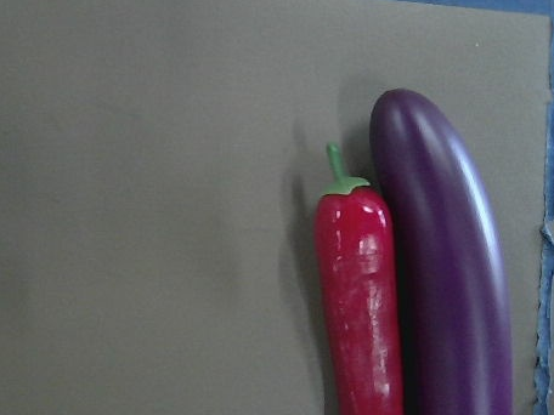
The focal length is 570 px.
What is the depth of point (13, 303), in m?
0.24
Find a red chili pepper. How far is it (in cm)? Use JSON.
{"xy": [352, 228], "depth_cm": 23.0}
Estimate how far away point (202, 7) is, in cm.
25.0
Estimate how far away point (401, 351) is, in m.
0.25
